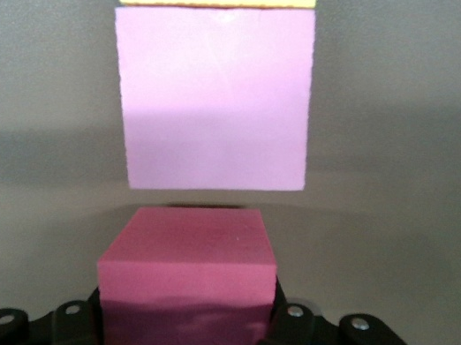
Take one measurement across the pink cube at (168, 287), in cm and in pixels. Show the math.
Physical span: about 5.8 cm
Edge pixels: (100, 287), (275, 287)
Apparent span = 275 - 100 = 175 px
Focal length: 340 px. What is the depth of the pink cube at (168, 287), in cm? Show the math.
Distance = focal length * physical span / apparent span = 340 * 5.8 / 175 = 11.3 cm
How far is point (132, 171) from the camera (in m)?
0.118
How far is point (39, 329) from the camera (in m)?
0.110
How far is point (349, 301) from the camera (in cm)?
19.8
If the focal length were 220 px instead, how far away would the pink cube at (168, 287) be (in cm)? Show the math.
Distance = focal length * physical span / apparent span = 220 * 5.8 / 175 = 7.3 cm
